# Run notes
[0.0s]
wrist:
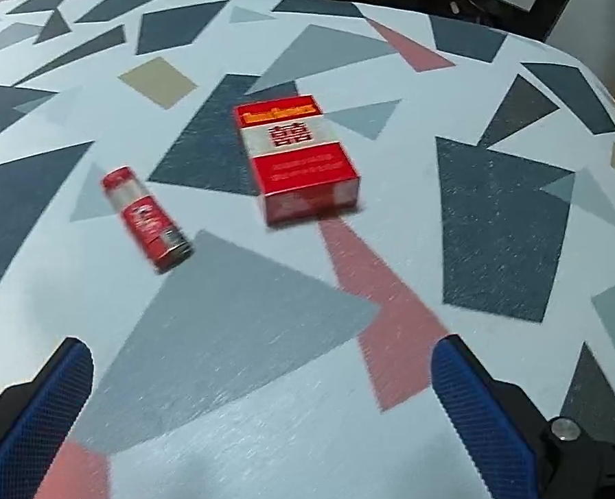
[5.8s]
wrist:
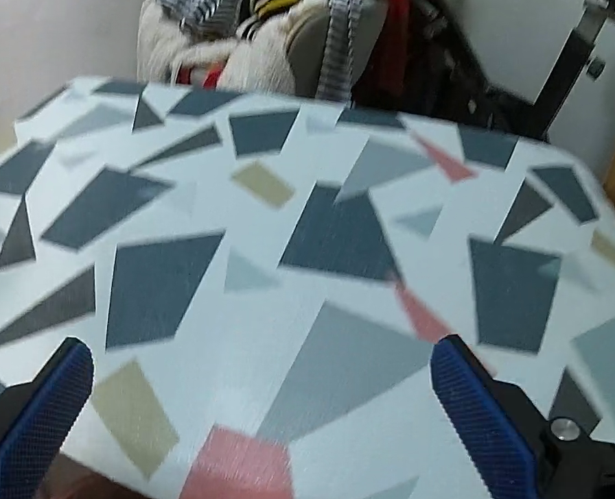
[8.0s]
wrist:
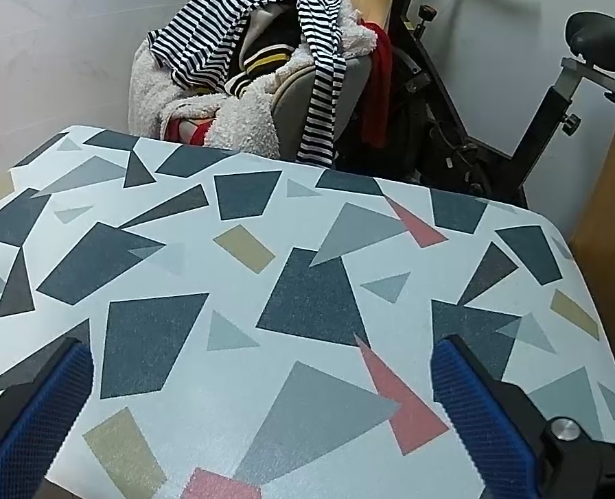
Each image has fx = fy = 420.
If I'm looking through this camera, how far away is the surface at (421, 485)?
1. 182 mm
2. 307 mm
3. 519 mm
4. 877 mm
2
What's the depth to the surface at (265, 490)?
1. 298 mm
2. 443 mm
1
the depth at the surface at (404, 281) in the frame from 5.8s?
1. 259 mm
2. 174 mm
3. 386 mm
3
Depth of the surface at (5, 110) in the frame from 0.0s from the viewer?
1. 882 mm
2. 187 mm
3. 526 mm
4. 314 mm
4
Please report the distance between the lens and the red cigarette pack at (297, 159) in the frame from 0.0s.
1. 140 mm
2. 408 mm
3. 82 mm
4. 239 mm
4
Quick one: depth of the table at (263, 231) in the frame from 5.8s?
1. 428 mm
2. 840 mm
1
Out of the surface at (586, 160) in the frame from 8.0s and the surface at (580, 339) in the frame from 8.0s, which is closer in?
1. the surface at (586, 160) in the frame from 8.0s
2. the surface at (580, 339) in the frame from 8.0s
2
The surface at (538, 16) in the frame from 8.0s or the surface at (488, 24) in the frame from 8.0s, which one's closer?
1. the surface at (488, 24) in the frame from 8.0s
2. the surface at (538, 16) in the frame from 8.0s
2
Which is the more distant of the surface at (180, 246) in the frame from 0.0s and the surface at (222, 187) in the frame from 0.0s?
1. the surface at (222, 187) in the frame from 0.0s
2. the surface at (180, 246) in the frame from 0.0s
1
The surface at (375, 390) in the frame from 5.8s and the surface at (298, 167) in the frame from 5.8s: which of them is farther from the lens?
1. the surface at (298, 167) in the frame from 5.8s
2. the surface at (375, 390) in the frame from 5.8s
1
